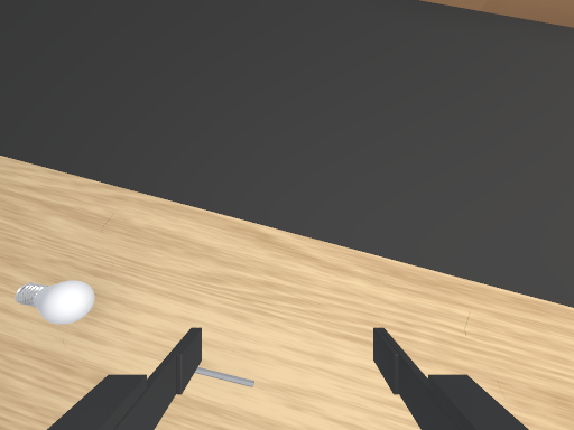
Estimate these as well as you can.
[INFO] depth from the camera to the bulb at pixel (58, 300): 185 millimetres
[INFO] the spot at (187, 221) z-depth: 239 millimetres
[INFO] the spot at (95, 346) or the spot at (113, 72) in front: the spot at (95, 346)
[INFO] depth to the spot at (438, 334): 207 millimetres
